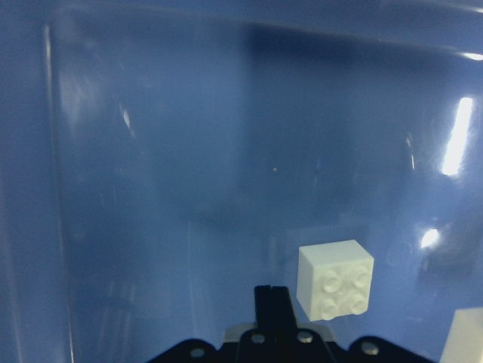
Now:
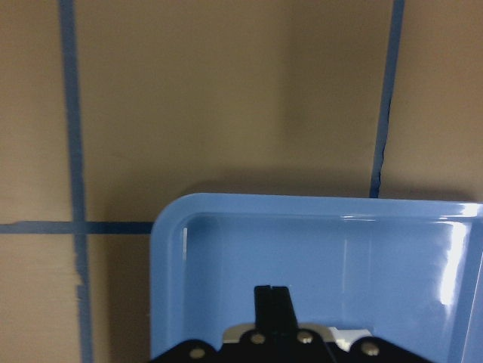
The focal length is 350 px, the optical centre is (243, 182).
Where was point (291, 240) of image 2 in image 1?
[258, 71]
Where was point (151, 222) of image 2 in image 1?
out of view
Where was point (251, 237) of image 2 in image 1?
[169, 55]
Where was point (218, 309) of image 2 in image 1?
[105, 214]
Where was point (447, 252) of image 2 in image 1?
out of view
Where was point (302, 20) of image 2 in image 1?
out of view
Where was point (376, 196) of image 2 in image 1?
out of view
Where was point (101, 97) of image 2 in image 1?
out of view
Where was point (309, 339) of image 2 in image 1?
on the gripper
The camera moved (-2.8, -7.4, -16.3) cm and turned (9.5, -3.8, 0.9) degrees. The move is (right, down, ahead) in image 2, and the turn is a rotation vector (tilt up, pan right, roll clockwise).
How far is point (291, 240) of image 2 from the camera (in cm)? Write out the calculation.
Match in image 1: (258, 71)
Lens distortion: small
Without the rotation = (258, 71) rotated by (-9.5, 3.8, -0.9) degrees = (279, 131)
Parallax in y = 131 − 240 = -109 px
Pixels from centre = 131 − 182 = -51 px
Depth = (focal length × move down − pixels from centre × move ahead) / parallax = (350 × (-7.4) − (-51) × (-16.3)) / (-109) = (-2590 − 831.3) / (-109) = -3421.3 / (-109) = 31.4 cm
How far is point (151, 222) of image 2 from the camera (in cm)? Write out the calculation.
Match in image 1: out of view, so can't triangulate
Depth ≈ 29.3 cm
